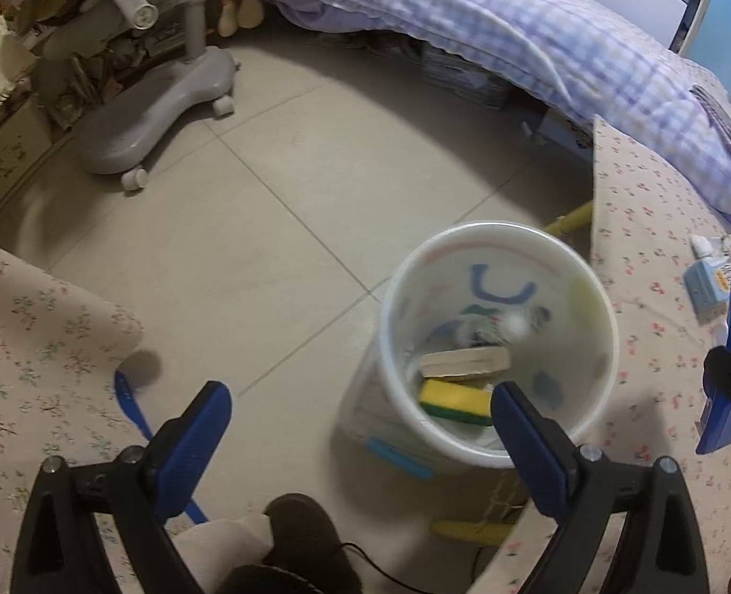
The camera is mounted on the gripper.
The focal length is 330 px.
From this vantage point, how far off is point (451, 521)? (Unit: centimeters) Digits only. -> 37.8
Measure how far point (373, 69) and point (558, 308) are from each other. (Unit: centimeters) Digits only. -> 96.4
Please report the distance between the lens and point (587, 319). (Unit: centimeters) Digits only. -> 22.2
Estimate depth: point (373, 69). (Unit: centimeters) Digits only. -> 86.1
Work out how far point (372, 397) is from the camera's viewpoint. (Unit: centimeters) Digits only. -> 36.3
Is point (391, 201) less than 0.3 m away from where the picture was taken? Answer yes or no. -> no
